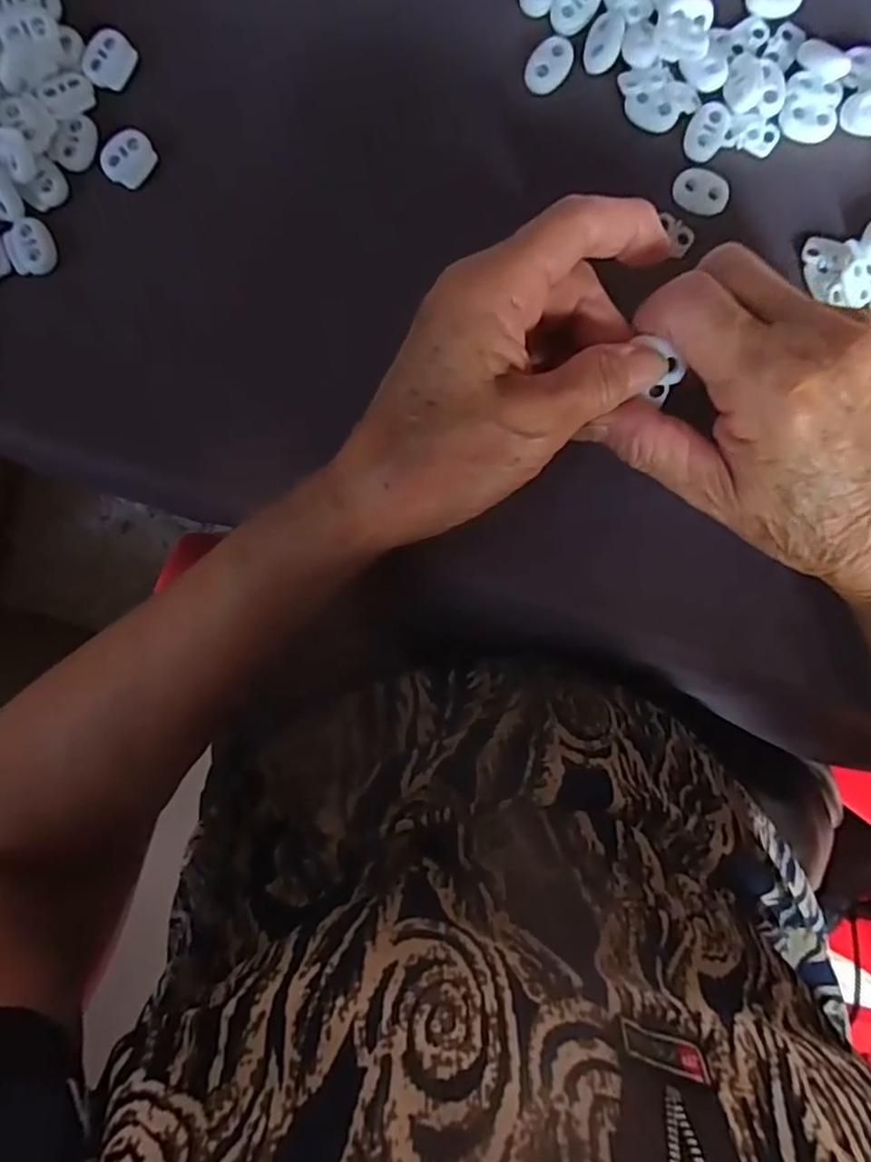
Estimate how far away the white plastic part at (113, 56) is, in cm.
27.0
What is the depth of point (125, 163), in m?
0.269
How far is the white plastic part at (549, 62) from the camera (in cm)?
26.6
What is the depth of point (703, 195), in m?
0.266
